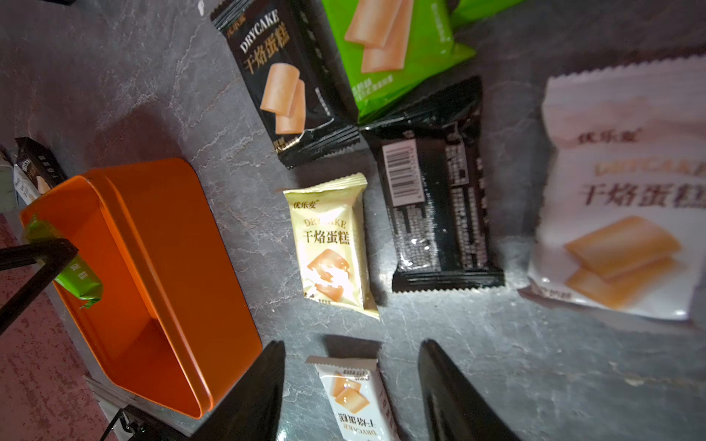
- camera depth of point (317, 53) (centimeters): 12
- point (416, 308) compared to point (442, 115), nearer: point (442, 115)
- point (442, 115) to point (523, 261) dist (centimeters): 7
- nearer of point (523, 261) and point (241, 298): point (523, 261)
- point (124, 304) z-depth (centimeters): 29
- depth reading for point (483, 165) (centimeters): 11
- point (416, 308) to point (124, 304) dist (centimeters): 33
